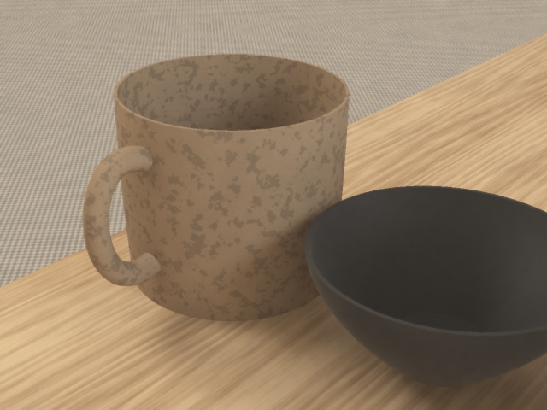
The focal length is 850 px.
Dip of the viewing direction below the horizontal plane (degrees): 27 degrees
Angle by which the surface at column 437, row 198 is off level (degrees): 77 degrees
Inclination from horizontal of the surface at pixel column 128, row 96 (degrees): 90 degrees
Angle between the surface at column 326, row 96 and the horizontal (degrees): 90 degrees
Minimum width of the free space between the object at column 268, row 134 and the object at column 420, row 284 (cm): 0.4 cm
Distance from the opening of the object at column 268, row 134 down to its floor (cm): 8.3 cm
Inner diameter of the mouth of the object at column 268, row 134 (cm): 9.5 cm
